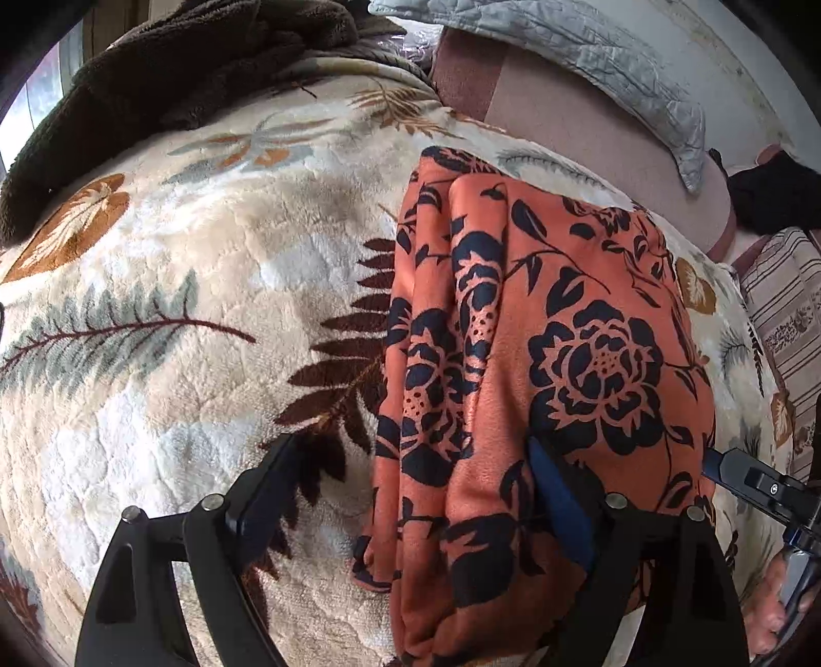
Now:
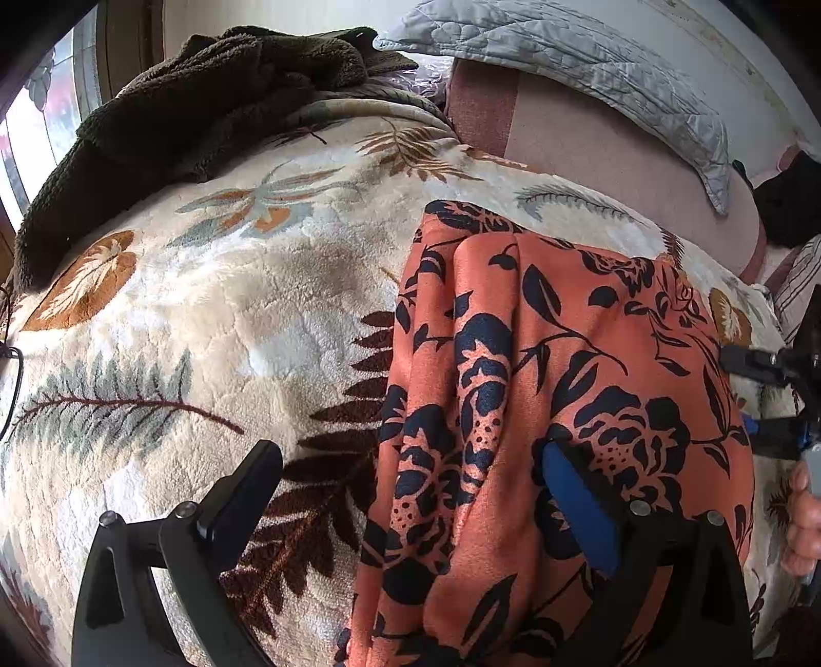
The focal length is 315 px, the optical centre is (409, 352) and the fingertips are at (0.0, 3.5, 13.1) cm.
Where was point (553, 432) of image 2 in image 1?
[552, 331]
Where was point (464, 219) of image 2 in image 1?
[457, 163]
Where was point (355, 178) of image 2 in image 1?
[349, 127]
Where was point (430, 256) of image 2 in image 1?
[428, 191]
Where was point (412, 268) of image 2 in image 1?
[411, 201]
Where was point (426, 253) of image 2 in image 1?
[424, 188]
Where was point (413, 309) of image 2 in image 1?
[413, 234]
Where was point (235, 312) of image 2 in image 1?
[245, 230]
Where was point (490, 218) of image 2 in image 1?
[480, 165]
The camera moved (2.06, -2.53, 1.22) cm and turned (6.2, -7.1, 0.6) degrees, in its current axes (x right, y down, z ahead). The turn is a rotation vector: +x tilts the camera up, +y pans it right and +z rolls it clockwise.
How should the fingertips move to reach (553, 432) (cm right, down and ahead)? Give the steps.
Match in image 1: (552, 331)
Lens distortion: too large to triangulate
Depth ≈ 9.7 cm
Right of the camera ≈ 4.9 cm
Down from the camera ≈ 2.7 cm
Offset = (right, down, depth) - fingertips = (4.9, 2.7, 9.7) - (0.0, 3.5, 13.1) = (4.9, -0.8, -3.4) cm
Would the fingertips close on that exact spot? maybe
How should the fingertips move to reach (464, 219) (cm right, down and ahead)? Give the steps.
Match in image 1: (457, 163)
Lens distortion: too large to triangulate
Depth ≈ 16.6 cm
Right of the camera ≈ 3.1 cm
Down from the camera ≈ -7.6 cm
Offset = (right, down, depth) - fingertips = (3.1, -7.6, 16.6) - (0.0, 3.5, 13.1) = (3.1, -11.1, 3.5) cm
Would the fingertips close on that exact spot? no
